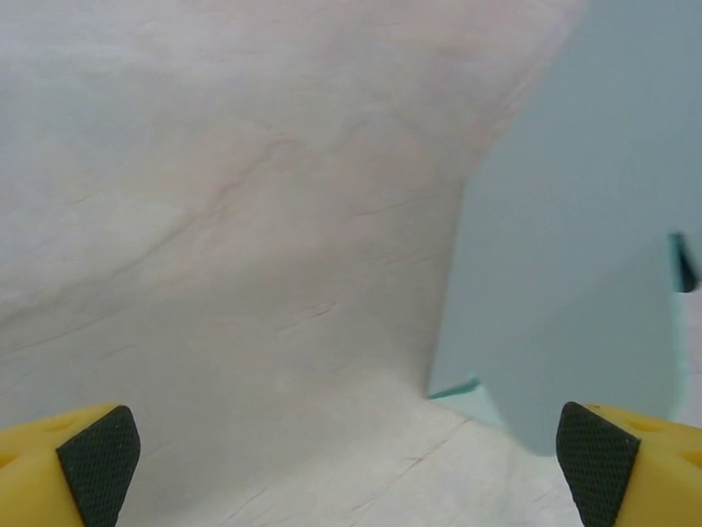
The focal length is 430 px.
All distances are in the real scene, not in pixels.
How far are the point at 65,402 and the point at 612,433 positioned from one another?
171 mm

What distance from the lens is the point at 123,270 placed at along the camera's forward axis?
0.184m

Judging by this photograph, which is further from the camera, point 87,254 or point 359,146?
point 359,146

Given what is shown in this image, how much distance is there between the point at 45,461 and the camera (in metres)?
0.066

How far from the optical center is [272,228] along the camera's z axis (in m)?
0.219

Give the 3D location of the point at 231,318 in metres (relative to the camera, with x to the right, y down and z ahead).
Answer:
(-0.050, 0.024, 0.191)

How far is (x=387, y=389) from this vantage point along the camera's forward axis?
0.667 ft

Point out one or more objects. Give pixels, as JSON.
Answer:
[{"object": "box", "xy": [570, 209]}]

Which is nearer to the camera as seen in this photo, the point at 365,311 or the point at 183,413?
the point at 183,413

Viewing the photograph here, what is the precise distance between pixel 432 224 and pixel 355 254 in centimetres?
5.9

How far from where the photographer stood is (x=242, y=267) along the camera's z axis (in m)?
0.204

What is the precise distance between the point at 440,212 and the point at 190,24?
7.53 inches

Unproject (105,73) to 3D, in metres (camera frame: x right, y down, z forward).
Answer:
(-0.125, -0.101, 0.224)

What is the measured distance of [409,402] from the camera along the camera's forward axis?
0.204 metres

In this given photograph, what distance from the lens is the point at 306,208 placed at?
0.232m

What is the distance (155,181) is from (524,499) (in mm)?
233

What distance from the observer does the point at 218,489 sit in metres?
0.161

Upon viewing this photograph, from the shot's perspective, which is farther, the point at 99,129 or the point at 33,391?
the point at 99,129
